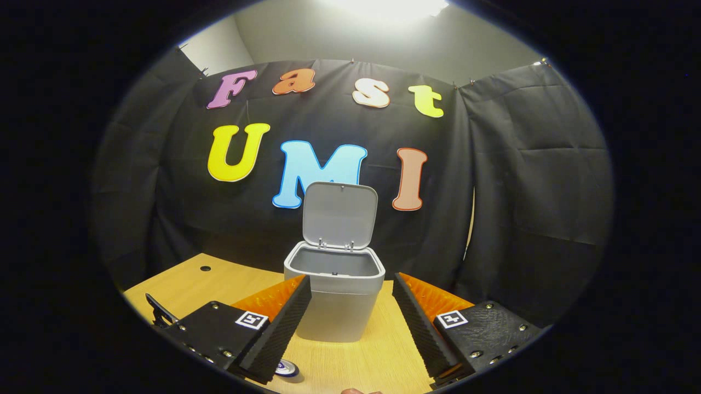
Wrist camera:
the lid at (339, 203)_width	7 inches
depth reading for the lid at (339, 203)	17 inches
